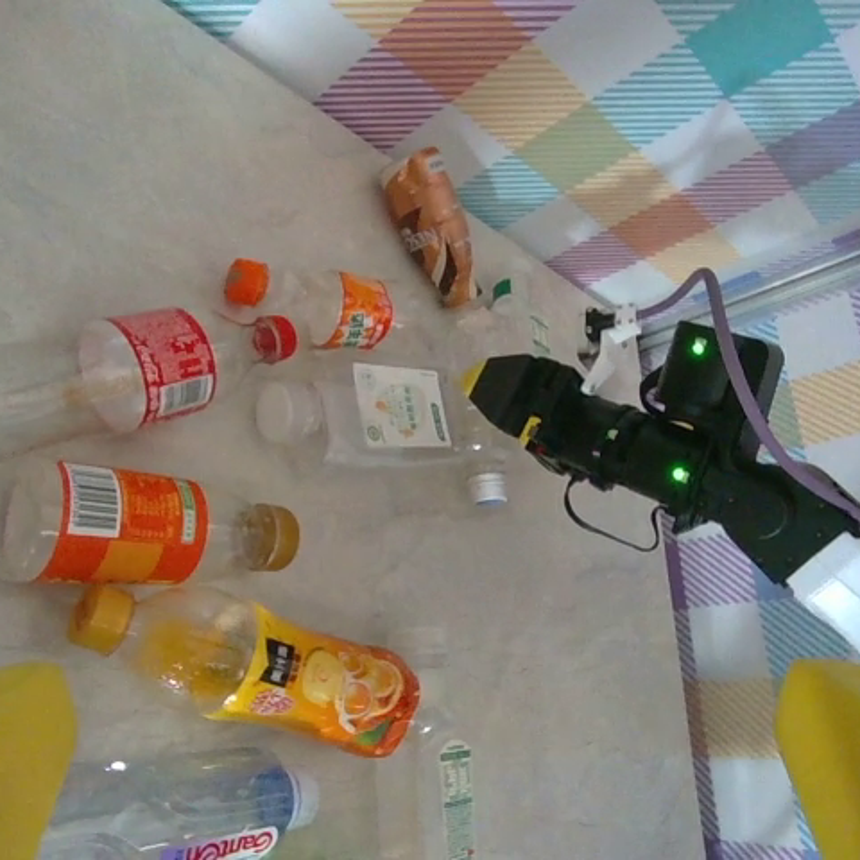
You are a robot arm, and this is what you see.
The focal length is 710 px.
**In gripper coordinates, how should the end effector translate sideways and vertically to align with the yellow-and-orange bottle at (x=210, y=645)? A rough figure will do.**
left: 11 cm; down: 19 cm

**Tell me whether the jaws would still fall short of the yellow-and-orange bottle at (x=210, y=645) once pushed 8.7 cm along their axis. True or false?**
true

